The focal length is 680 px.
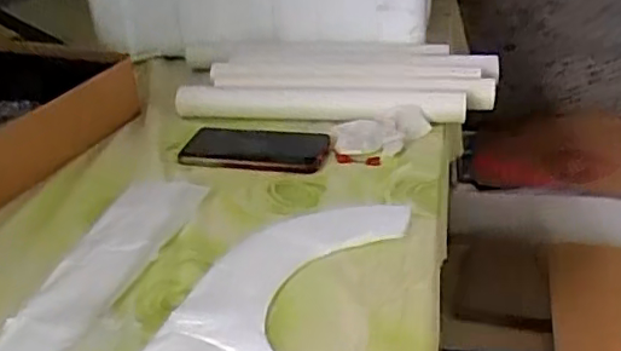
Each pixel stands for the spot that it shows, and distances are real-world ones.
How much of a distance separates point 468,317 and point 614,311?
0.22 meters

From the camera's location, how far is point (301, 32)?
0.95 m

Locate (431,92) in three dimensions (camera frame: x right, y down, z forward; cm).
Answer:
(14.7, -10.0, 82.2)

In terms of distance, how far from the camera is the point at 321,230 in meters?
0.62

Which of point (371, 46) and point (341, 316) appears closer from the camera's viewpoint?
point (341, 316)

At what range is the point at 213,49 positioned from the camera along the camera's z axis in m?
0.90

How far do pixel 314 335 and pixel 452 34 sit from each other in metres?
0.85

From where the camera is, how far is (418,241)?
2.017 ft

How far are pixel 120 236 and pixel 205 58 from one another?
1.150 feet

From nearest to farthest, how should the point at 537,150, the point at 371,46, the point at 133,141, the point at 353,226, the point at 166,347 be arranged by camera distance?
the point at 166,347
the point at 353,226
the point at 133,141
the point at 371,46
the point at 537,150

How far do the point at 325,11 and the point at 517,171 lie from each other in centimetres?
69.6

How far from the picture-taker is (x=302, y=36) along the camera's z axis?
95.8 centimetres

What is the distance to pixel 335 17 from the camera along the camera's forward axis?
0.94m

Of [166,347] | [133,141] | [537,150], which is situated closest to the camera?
[166,347]

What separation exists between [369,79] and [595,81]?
834 mm

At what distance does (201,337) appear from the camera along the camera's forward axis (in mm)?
514

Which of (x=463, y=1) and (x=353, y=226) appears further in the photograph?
(x=463, y=1)

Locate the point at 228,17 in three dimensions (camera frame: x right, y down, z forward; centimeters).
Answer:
(-11.1, -21.4, 92.1)

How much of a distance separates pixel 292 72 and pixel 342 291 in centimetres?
37.4

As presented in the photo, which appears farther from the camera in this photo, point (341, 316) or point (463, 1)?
point (463, 1)

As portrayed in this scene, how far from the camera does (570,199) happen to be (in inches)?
48.26

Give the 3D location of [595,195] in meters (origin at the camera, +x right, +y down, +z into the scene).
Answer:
(0.516, 0.036, 1.225)

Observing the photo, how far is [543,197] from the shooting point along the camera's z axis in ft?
4.05
